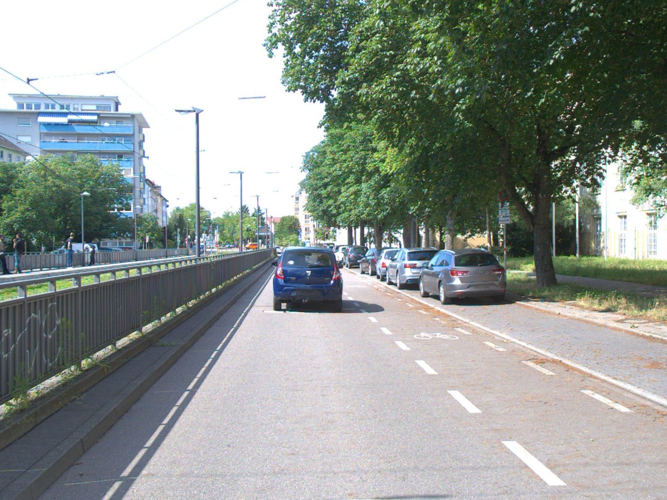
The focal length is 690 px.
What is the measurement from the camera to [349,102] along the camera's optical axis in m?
19.2

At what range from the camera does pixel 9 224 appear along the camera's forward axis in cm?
5605

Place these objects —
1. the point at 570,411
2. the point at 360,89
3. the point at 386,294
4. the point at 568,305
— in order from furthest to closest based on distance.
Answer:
the point at 386,294 > the point at 360,89 > the point at 568,305 > the point at 570,411

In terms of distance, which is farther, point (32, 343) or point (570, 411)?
point (570, 411)

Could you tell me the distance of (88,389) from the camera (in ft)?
21.7

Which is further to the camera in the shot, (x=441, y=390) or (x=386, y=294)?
(x=386, y=294)

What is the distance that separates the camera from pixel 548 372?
8715mm

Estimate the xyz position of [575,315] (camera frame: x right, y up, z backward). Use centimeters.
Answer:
(516, -133, -1459)

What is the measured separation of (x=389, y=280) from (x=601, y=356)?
18.4m

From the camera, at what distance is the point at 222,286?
20.9 meters

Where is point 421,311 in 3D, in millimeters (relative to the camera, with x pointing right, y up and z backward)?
(2165, -1451, -16893)

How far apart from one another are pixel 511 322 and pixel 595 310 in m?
2.51

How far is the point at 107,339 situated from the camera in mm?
7830

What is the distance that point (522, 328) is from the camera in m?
13.1

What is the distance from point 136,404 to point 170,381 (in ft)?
3.75

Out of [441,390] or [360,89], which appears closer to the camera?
[441,390]

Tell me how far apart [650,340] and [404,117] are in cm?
1023

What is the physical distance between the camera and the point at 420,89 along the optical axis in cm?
1740

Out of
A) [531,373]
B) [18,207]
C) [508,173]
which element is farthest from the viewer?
[18,207]

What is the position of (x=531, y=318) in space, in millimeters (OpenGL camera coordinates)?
(4194, -1393, -14518)

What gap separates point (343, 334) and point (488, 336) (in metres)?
2.58

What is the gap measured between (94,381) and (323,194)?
59412 mm

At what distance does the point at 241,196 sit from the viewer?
1248 inches
